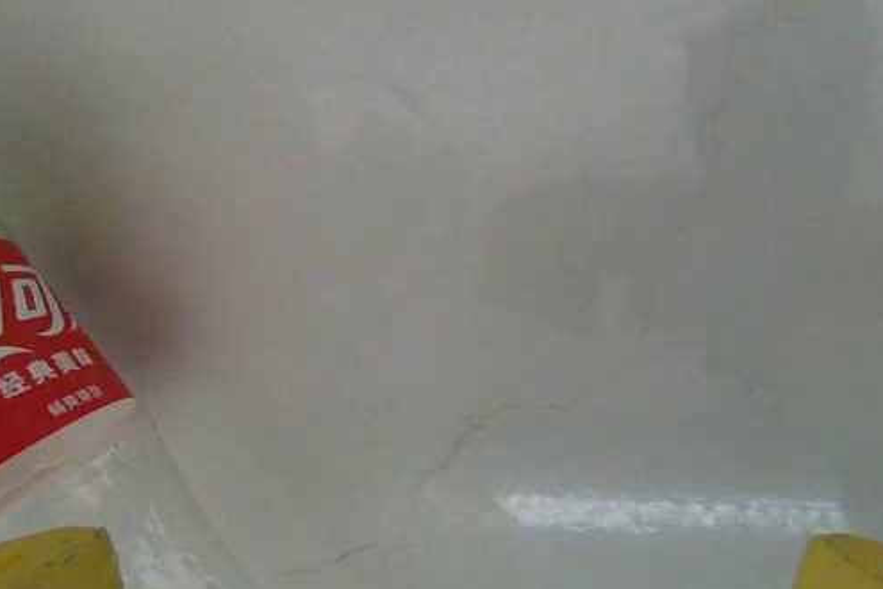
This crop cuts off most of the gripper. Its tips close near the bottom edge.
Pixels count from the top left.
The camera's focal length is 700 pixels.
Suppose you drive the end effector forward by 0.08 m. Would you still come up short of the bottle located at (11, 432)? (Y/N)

N.

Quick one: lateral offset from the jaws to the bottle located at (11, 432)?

Left by 3.4 in.

